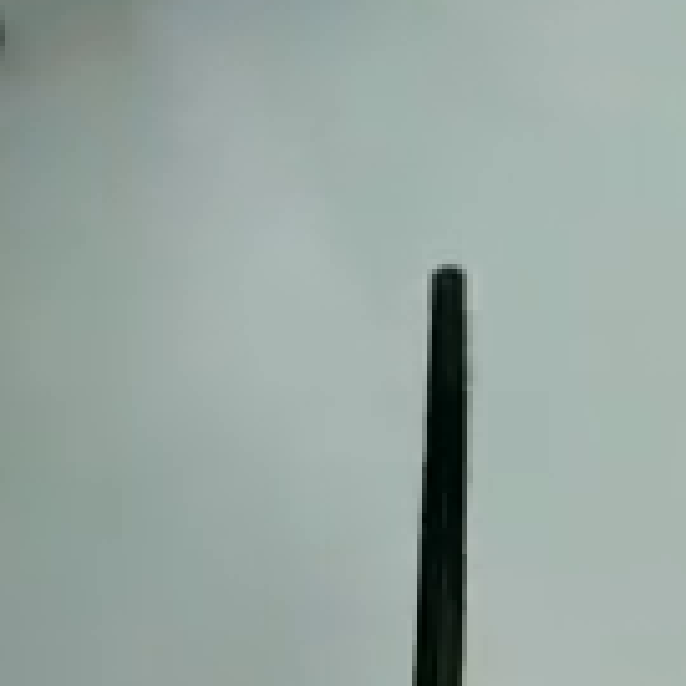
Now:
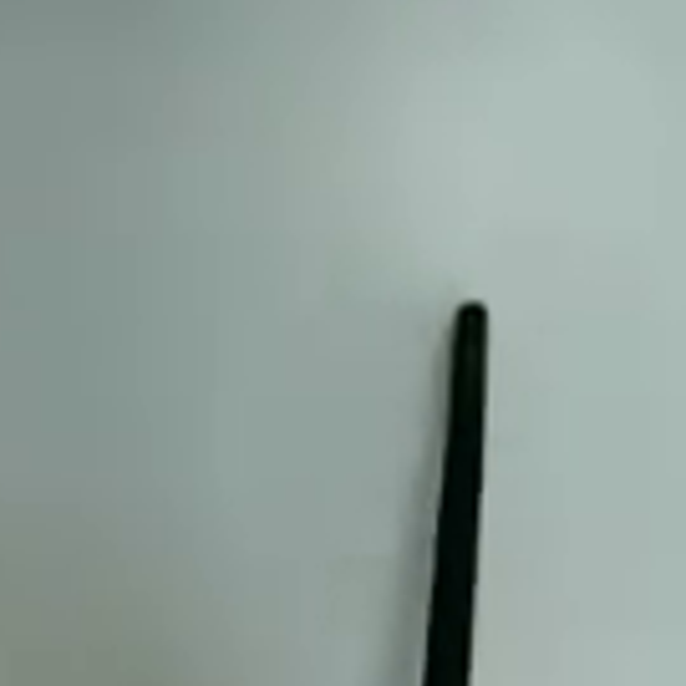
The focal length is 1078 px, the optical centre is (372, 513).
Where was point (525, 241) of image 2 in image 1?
[222, 373]
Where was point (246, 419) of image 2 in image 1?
[27, 534]
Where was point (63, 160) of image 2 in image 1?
out of view
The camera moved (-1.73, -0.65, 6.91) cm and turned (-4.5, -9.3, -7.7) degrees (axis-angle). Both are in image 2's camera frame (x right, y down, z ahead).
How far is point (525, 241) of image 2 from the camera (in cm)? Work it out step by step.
Match in image 1: (222, 373)
Lens distortion: too large to triangulate
Depth by eye ≈ 20.4 cm
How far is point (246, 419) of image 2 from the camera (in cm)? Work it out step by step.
Match in image 1: (27, 534)
Lens distortion: too large to triangulate
Depth by eye ≈ 18.0 cm
